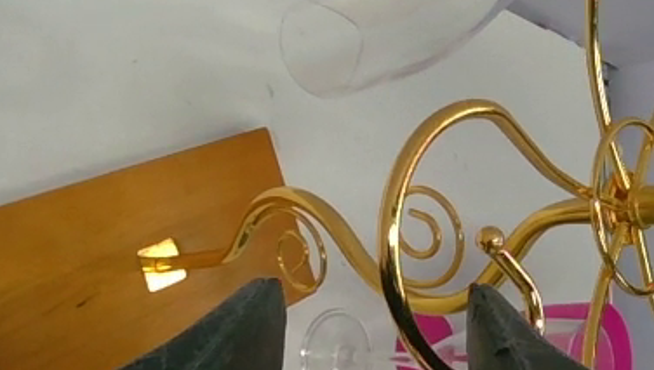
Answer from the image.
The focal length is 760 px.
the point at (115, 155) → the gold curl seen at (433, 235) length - 280 millimetres
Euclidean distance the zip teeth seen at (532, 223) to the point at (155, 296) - no zip teeth in this image
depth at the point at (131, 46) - 477 millimetres
